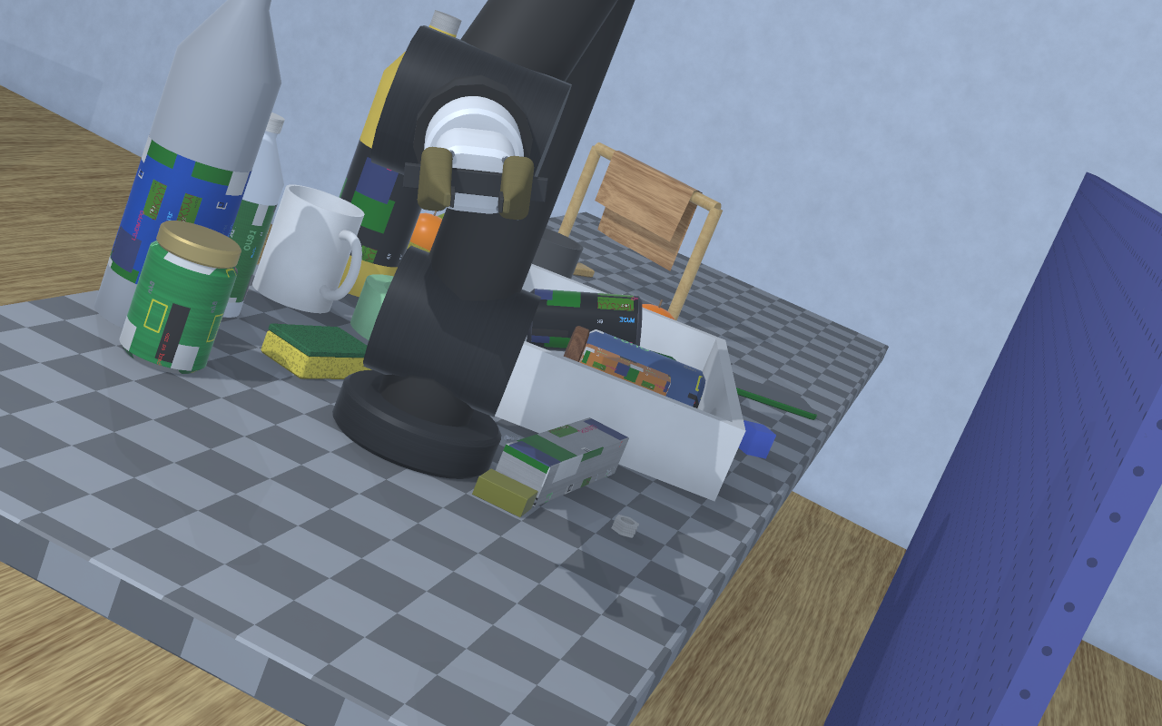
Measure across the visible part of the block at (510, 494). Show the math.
Actual size ≈ 4.9 cm
Edge pixels: (477, 479), (532, 505)
Apparent size = √((532 - 477)² + (505 - 479)²) = 61 px
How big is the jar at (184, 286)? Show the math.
Actual size ≈ 11.8 cm
Edge pixels: (157, 368), (204, 227)
Apparent size = √((204 - 157)² + (368 - 227)²) = 149 px
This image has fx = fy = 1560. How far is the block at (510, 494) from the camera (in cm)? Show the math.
Depth = focal length · actual size / apparent size = 1560 · 4.9 / 61 = 125.3 cm
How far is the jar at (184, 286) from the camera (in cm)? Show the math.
Depth = focal length · actual size / apparent size = 1560 · 11.8 / 149 = 123.5 cm
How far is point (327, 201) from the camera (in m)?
1.593
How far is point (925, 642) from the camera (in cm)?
138.8
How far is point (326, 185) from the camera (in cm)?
474.3
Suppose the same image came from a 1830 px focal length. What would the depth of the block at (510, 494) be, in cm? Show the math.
Depth = focal length · actual size / apparent size = 1830 · 4.9 / 61 = 147.0 cm
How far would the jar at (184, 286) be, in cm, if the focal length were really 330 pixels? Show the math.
Depth = focal length · actual size / apparent size = 330 · 11.8 / 149 = 26.1 cm
